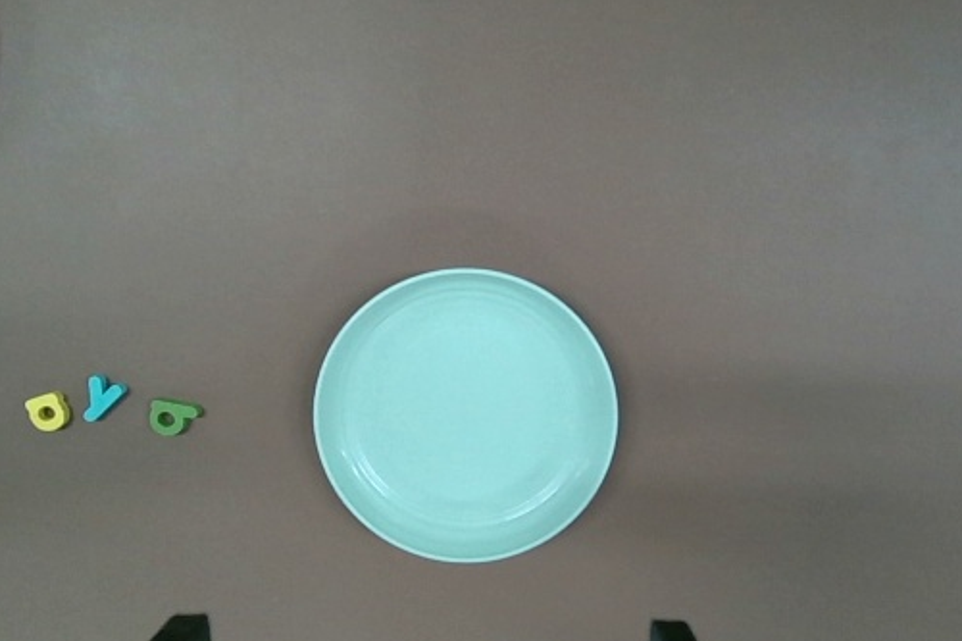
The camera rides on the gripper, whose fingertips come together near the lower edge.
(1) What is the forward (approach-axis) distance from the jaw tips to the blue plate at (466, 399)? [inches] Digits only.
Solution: 13.6
